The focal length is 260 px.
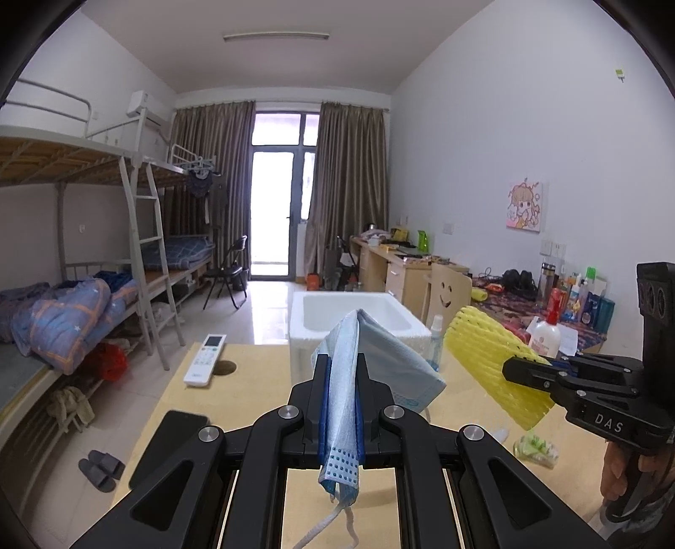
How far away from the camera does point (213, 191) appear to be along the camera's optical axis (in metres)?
2.826

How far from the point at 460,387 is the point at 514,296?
0.949m

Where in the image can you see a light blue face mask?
[371,359]

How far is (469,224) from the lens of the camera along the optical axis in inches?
70.68

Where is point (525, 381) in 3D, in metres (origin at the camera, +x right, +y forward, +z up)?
(0.129, 0.139, -0.061)

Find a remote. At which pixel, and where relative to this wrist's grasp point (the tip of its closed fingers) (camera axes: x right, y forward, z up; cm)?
[205, 359], offset (-26.0, 31.4, -9.2)

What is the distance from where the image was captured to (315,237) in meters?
3.570

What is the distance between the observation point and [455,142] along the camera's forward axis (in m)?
1.834

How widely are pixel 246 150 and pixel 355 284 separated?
2.431m

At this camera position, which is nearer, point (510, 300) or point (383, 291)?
point (510, 300)

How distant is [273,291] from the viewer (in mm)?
3332

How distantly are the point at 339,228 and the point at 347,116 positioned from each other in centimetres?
170.8

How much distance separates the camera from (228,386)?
1.350 ft

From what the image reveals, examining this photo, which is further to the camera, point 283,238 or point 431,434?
point 283,238

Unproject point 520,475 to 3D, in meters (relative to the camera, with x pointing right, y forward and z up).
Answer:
(0.048, 0.043, -0.048)

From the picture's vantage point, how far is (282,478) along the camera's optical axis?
5.7 centimetres

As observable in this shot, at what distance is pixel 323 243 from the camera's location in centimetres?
353.0

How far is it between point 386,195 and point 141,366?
3.548 m

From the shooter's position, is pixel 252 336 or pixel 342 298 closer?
pixel 342 298

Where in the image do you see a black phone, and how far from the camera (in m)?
(169, 448), 0.242 m
